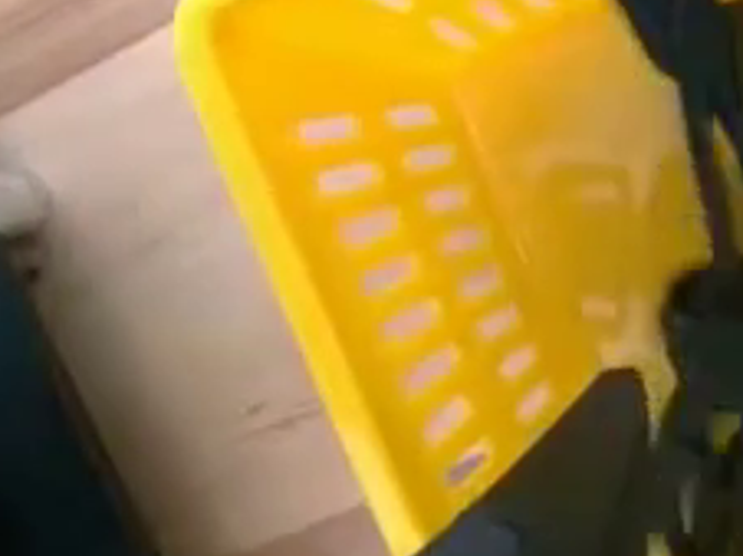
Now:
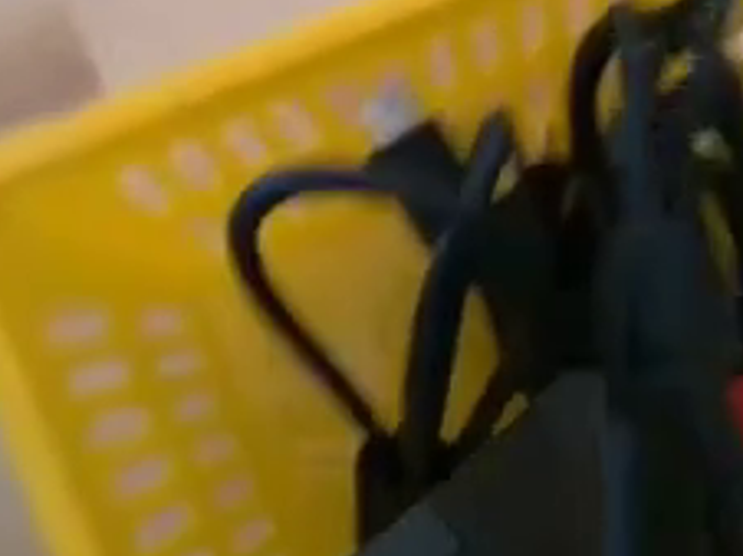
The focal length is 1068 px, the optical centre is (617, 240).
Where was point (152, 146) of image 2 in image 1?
out of view
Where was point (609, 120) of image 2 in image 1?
out of view
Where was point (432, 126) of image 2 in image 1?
out of view
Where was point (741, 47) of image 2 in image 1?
out of view
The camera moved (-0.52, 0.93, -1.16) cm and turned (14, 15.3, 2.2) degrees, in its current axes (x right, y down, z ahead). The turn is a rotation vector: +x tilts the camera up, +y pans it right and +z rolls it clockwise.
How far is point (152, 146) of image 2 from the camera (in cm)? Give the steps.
Same point in image 1: out of view, so can't triangulate
Depth by eye ≈ 13.2 cm
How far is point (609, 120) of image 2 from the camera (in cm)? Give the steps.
Same point in image 1: out of view, so can't triangulate
Depth by eye ≈ 14.0 cm
